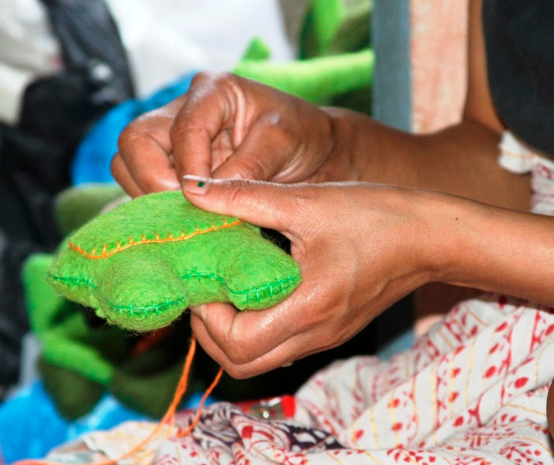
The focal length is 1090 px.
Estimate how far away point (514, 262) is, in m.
0.54
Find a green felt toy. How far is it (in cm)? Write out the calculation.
Location: (169, 263)
Edges: (50, 268), (297, 263)
Size in pixels = sqrt((297 - 50)^2 + (268 - 263)^2) = 247 px
Real size ≈ 11.5 cm
Distance from the camera = focal length * real size / size in pixels = 1090 * 11.5 / 247 = 50.7 cm
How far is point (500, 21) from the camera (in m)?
0.64
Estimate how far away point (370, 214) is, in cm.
51.8
